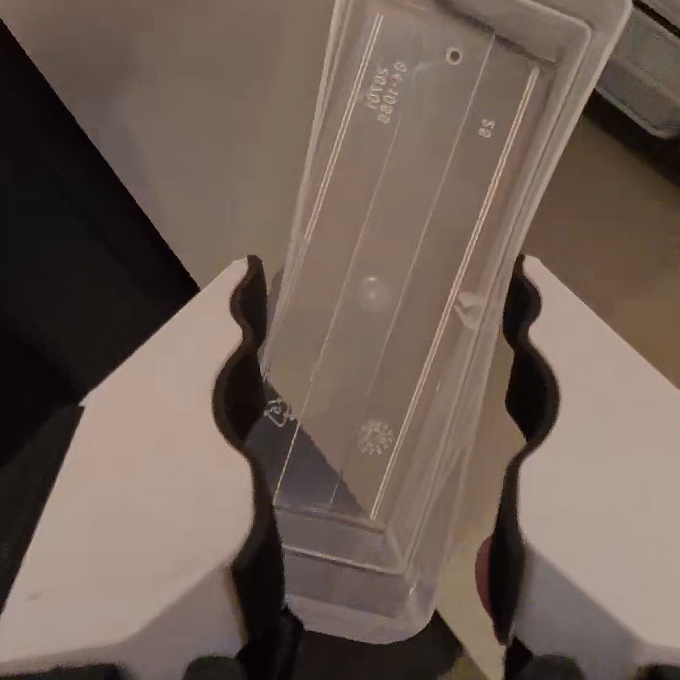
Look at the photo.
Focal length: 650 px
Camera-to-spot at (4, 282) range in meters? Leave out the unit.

0.378

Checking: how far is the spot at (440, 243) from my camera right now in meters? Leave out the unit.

0.142

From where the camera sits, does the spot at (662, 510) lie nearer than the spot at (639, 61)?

Yep.

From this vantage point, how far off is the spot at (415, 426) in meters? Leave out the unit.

0.150

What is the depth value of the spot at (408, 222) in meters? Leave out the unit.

0.142

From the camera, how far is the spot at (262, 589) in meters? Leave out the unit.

0.075

